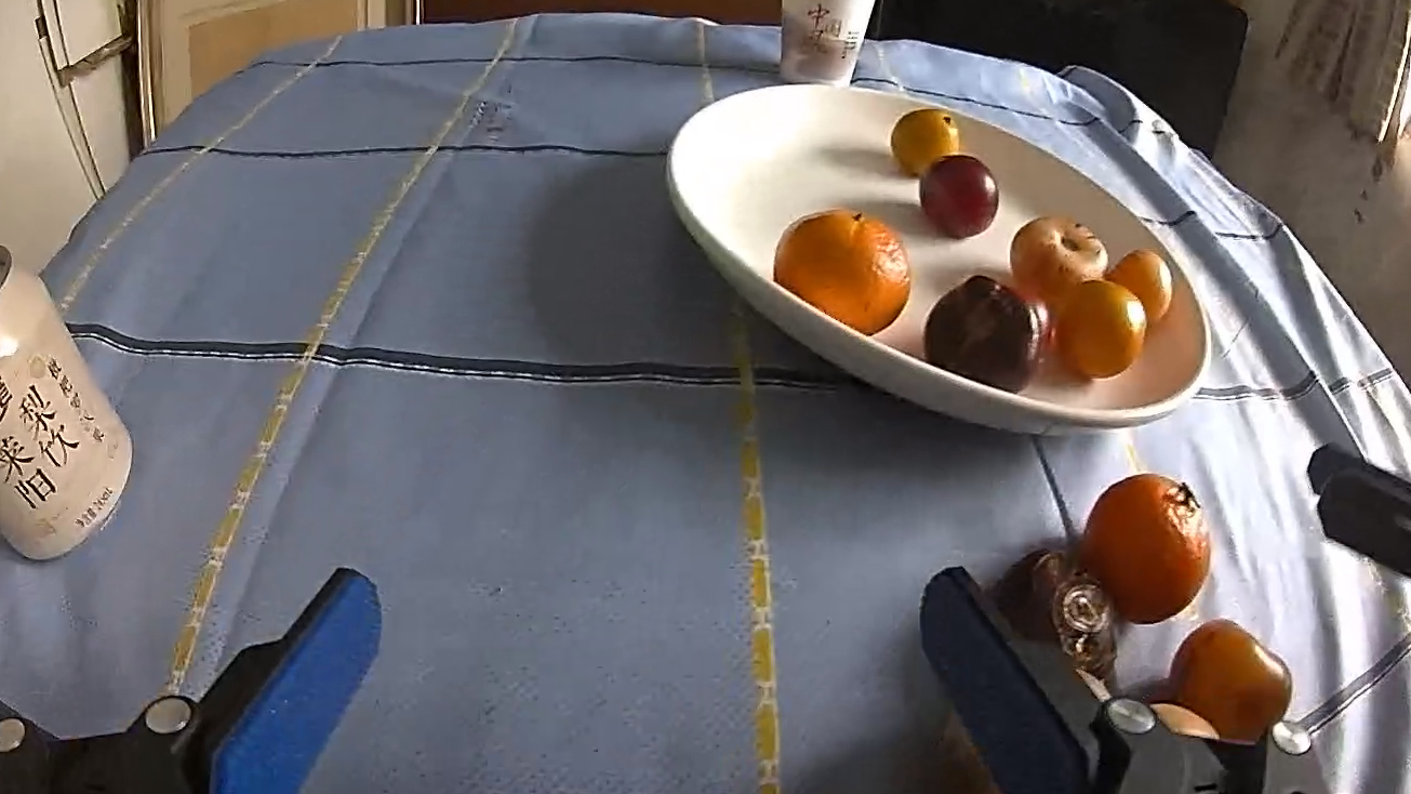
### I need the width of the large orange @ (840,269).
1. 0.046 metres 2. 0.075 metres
1

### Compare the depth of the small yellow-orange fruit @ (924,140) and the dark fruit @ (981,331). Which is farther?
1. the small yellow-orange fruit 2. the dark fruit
1

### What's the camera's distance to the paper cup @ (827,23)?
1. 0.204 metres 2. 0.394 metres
2

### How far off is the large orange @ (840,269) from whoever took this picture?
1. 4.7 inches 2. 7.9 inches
2

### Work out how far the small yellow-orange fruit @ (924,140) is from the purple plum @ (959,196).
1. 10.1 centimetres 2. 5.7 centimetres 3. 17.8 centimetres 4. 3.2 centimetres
2

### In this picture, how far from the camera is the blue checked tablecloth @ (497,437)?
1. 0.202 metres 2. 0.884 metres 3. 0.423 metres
1

